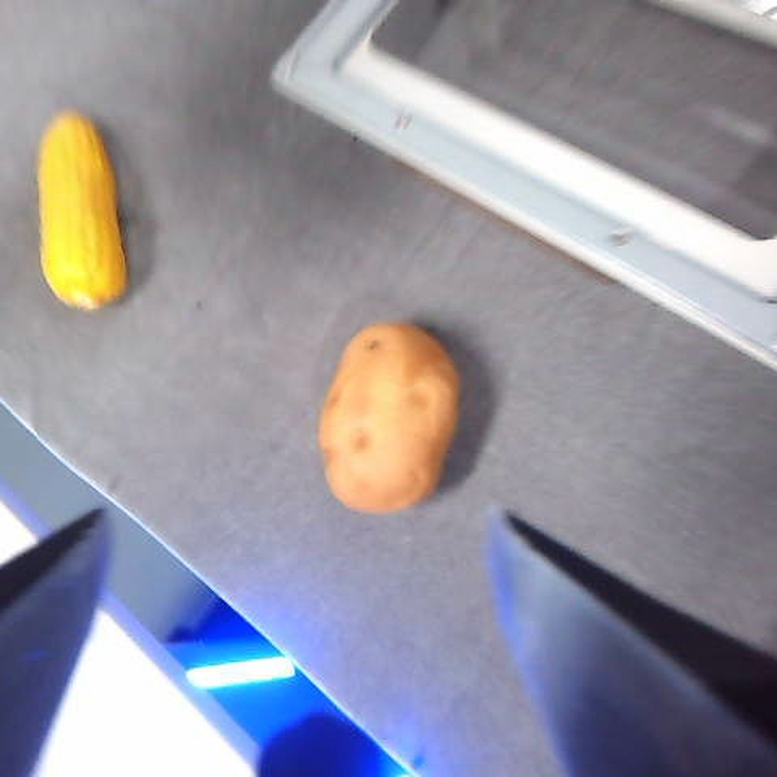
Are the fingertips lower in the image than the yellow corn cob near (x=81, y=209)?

Yes

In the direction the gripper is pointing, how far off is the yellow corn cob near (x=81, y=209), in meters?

Around 0.333m

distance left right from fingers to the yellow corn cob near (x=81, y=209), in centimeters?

Left by 13.7cm

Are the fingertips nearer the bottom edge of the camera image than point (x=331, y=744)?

No

